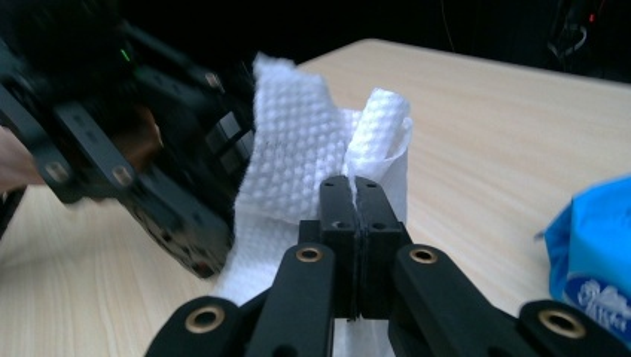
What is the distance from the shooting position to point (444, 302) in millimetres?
54

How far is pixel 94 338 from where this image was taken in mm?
211

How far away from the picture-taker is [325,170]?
0.12m

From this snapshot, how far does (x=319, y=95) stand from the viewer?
0.429 ft

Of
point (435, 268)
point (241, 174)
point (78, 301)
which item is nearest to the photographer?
point (435, 268)

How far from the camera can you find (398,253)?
69 mm

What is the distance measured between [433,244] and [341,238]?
17.2 cm

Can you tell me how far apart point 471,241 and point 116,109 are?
9.09 inches

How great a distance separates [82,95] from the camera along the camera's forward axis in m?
0.14

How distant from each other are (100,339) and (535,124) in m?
0.41

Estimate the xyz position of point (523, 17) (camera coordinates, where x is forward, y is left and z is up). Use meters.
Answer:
(1.318, -0.854, 0.663)

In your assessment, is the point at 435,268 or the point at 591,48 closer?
the point at 435,268

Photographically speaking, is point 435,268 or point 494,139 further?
point 494,139

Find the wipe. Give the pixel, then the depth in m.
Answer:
[298,156], 0.116 m

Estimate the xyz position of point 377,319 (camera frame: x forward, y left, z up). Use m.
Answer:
(0.076, -0.015, -0.033)

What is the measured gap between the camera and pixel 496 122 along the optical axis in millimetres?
331

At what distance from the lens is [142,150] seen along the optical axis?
0.19m
